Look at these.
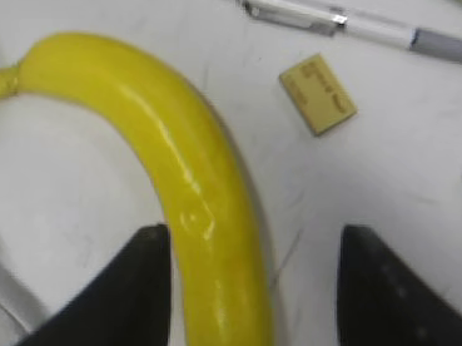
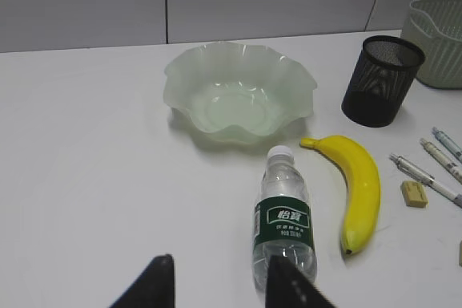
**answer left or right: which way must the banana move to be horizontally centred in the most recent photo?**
Left.

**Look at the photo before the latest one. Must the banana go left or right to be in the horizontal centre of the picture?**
Right.

